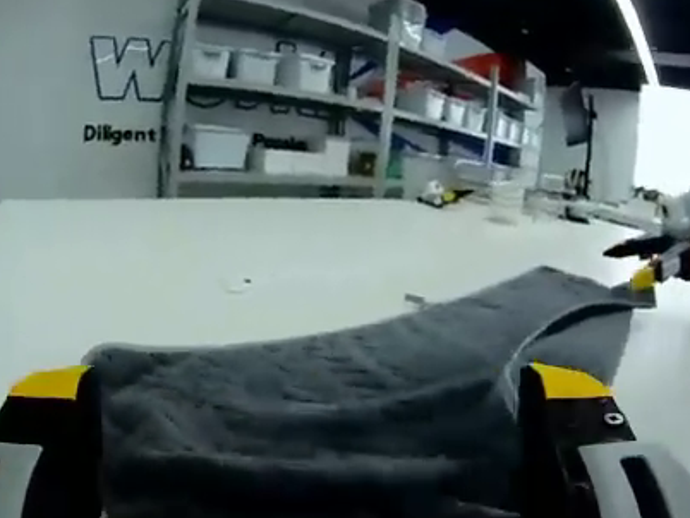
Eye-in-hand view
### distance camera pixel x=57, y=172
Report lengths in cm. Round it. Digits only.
185

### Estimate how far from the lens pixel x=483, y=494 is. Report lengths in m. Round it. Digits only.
0.15

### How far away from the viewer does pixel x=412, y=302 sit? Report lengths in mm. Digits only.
441

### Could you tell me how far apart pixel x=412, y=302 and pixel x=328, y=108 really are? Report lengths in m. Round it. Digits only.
2.84

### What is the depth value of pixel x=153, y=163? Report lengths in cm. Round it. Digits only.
227

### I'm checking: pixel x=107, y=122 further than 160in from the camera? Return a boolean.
false

